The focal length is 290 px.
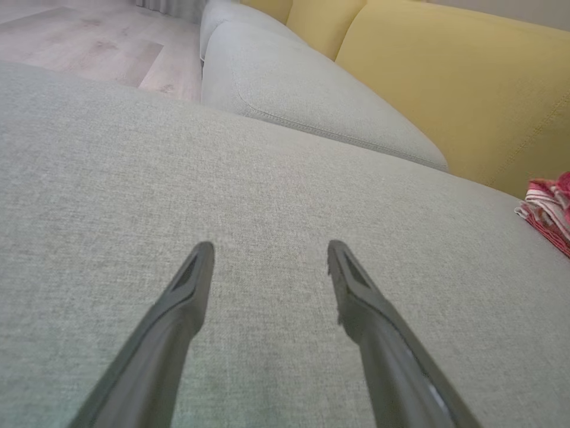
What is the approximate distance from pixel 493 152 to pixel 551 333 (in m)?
0.593

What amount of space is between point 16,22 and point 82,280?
2056 millimetres

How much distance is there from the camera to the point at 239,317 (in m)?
0.128

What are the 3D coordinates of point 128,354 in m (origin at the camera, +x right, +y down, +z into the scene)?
(-0.034, 0.030, 0.059)

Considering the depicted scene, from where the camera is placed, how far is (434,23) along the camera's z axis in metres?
0.931

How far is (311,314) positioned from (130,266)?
89 millimetres

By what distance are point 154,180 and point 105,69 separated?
1.463 metres

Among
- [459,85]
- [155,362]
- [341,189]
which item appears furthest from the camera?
[459,85]

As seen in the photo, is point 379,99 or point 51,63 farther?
point 51,63

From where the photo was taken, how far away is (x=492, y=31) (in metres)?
0.753

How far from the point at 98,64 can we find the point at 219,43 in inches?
27.26

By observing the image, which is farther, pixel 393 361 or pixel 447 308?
pixel 447 308

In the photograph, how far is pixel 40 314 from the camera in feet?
0.324

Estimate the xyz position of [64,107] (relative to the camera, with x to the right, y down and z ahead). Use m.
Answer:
(-0.169, -0.082, 0.211)

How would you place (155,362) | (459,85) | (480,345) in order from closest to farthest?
(155,362), (480,345), (459,85)

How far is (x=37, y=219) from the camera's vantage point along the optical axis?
0.416 ft

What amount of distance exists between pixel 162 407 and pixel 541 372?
226 mm

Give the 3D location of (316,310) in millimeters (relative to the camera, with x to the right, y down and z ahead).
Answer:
(16, 49, 146)

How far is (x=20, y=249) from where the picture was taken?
4.45 inches

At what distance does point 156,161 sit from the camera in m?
0.193

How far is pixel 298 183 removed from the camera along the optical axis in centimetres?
23.7

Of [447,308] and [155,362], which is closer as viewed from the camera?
[155,362]

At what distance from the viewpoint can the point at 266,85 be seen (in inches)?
23.22
